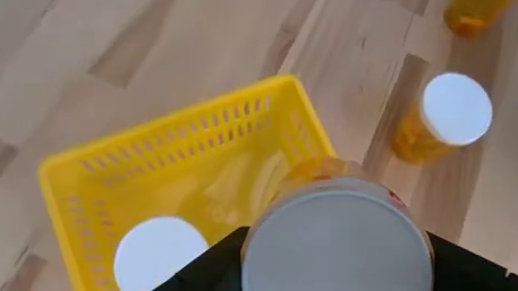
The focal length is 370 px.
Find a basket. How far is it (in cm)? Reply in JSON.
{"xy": [195, 167], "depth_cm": 25.7}
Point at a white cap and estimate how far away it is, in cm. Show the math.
Location: (457, 110)
Endpoints: (429, 82), (482, 135)
Span in the image = √((482 - 429)² + (135 - 82)²) = 75 px
Physical span ≈ 4.5 cm
Depth = focal length · physical span / span in the image = 370 · 4.5 / 75 = 22.2 cm
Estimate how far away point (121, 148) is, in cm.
21.1
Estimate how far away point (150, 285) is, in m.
0.17
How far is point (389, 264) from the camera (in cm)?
8.5
